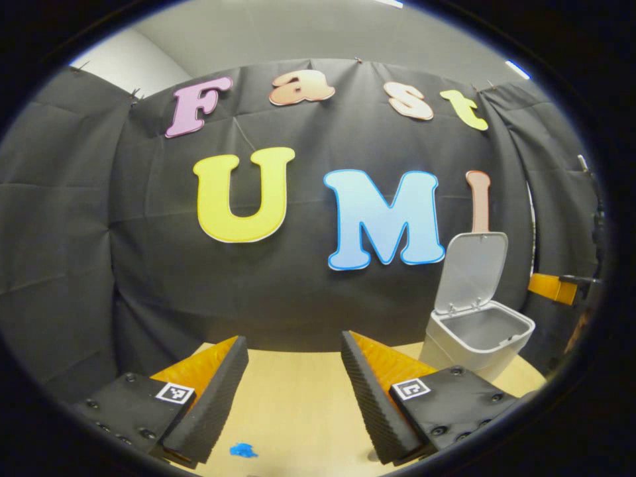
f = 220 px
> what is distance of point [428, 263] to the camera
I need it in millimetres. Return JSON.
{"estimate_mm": 606}
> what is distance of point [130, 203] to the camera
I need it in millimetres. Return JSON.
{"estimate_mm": 602}
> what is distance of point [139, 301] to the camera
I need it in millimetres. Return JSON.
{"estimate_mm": 611}
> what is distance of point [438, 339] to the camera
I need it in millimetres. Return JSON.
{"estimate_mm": 330}
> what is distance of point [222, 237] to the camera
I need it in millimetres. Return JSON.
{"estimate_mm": 607}
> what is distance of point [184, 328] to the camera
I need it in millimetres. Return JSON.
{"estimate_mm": 621}
